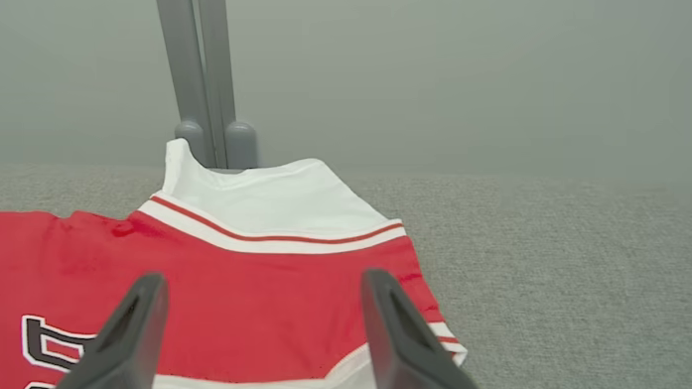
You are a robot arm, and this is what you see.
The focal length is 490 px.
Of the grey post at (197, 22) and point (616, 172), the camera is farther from point (616, 172).
